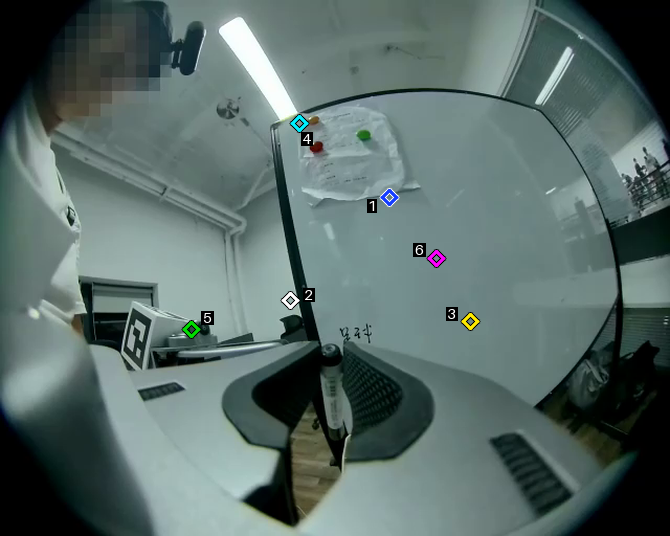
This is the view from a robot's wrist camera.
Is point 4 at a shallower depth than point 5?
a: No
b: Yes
a
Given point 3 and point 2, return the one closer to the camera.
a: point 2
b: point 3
b
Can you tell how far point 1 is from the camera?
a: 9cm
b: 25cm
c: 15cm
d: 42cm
b
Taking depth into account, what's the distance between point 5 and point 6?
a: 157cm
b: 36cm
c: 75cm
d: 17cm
b
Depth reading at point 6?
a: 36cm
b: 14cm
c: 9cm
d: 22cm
d
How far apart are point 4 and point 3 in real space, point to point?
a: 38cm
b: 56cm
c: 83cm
b
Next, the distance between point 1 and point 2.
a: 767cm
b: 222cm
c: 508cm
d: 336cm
b
